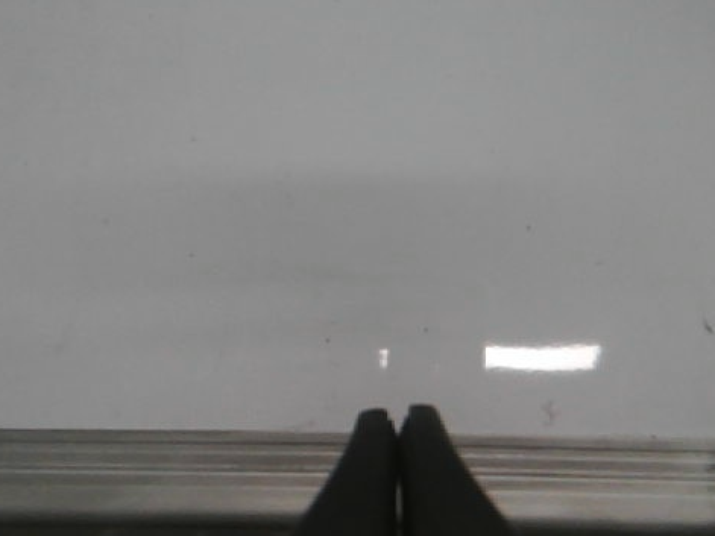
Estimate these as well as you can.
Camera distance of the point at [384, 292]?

About 17.2 cm

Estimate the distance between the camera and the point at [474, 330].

About 17.0 cm

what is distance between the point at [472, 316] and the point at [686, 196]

About 5.7 cm

